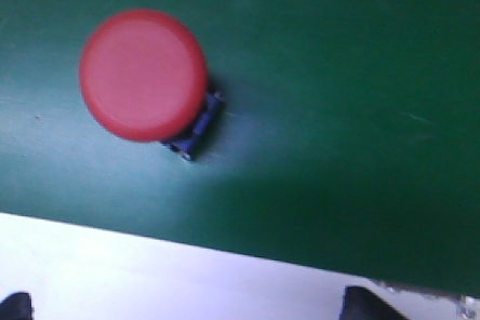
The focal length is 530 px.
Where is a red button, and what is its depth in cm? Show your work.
Position in the image: (143, 67)
Edges: (143, 10), (143, 141)
Apparent size = 141 - 10 = 131 px
Real size ≈ 3.6 cm
Distance from the camera = focal length * real size / apparent size = 530 * 3.6 / 131 = 14.6 cm
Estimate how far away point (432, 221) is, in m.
0.223
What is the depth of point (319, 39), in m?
0.226
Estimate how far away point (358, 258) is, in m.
0.225
